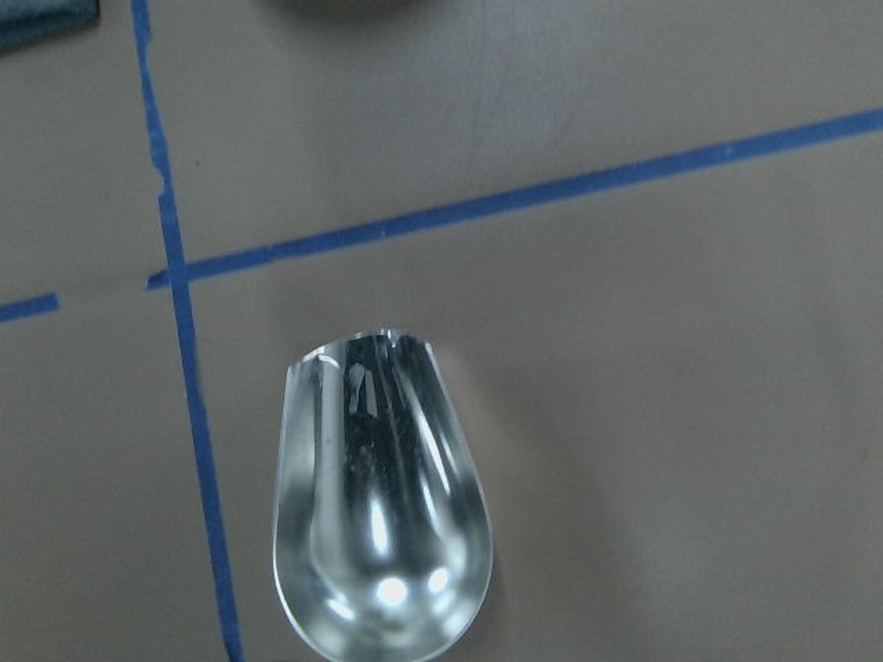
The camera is 31.4 centimeters above the table.
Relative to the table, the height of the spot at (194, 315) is 0.0 centimeters.
